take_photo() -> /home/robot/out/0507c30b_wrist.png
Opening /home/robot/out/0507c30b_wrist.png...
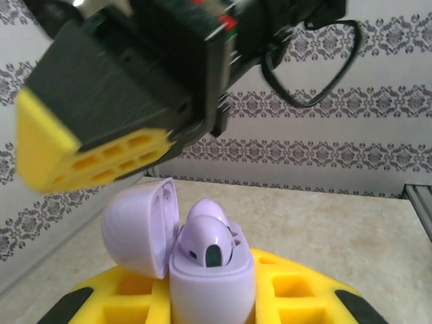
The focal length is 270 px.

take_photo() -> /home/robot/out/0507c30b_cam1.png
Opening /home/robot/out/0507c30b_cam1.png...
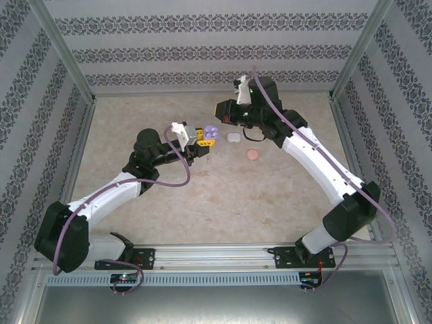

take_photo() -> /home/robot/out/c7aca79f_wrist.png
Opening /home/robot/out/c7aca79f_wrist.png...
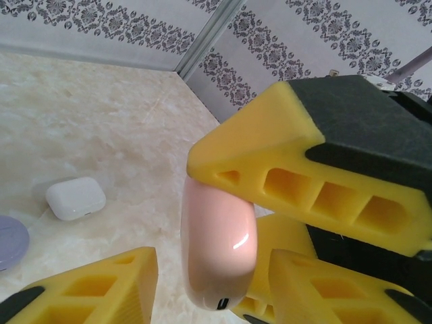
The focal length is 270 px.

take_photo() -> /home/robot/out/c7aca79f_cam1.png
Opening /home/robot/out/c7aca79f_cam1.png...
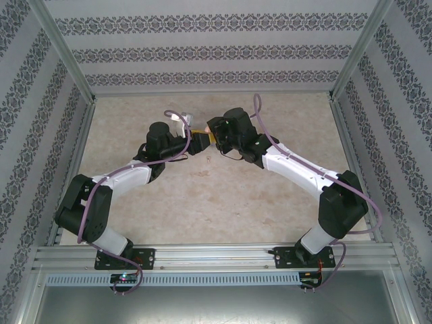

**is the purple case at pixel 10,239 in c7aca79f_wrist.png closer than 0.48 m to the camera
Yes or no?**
yes

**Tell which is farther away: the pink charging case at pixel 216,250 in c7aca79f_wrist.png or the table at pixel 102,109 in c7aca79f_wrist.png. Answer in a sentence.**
It's the table.

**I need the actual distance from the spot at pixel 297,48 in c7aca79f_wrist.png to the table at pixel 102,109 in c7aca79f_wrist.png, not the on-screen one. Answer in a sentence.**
It comes to 0.475 m.

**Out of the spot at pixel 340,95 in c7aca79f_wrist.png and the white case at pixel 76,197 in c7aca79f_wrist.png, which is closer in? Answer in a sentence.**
Pretty sure it's the spot at pixel 340,95 in c7aca79f_wrist.png.

